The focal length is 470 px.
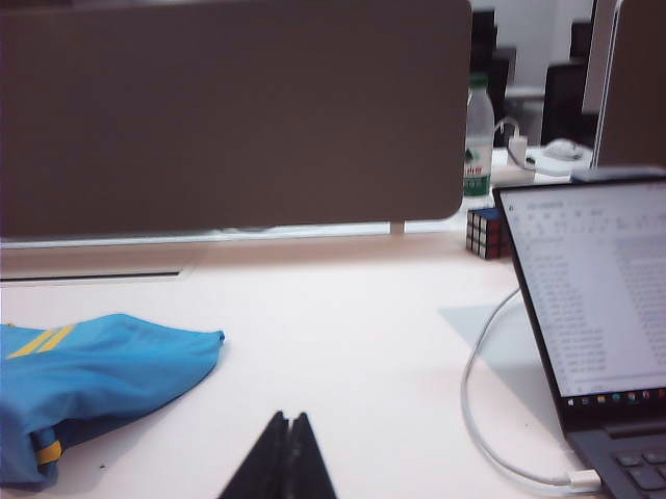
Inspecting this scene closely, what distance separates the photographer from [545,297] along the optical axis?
38.3 centimetres

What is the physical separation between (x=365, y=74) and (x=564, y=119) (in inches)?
88.89

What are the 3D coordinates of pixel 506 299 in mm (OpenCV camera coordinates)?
(199, 62, 563)

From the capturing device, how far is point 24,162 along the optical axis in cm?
66.6

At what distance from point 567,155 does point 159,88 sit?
48.35 inches

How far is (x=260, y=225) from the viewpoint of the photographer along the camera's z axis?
0.740 meters

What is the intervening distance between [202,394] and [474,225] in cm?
47.6

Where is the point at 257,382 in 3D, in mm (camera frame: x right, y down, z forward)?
(-74, 122, 431)

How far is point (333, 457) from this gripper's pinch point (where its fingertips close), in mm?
277

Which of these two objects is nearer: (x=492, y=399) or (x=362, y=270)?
(x=492, y=399)

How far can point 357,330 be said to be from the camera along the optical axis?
0.513 m

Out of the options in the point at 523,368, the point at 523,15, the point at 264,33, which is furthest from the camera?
the point at 523,15

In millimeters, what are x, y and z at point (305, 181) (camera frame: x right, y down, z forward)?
(-51, -101, 717)

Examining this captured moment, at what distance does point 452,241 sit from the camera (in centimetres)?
76.8

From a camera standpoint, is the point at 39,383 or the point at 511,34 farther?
the point at 511,34

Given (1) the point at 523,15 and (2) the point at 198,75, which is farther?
(1) the point at 523,15

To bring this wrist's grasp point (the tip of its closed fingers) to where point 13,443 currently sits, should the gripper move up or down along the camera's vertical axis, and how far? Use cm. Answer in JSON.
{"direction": "down", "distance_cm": 8.6}

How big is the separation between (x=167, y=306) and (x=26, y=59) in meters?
0.374

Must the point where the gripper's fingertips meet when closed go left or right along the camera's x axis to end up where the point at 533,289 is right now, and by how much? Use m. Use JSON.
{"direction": "right", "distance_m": 0.167}

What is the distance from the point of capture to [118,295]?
23.74 inches

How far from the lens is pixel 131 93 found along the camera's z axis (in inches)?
25.23

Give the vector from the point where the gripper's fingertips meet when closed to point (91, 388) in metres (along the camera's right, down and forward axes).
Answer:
(-0.171, 0.065, 0.250)

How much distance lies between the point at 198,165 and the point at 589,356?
21.71 inches

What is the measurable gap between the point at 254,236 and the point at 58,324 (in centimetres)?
33.7

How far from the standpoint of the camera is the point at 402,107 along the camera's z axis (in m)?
0.691

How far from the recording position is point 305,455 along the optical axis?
0.083 m

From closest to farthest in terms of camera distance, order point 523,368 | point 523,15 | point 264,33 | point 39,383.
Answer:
1. point 39,383
2. point 523,368
3. point 264,33
4. point 523,15
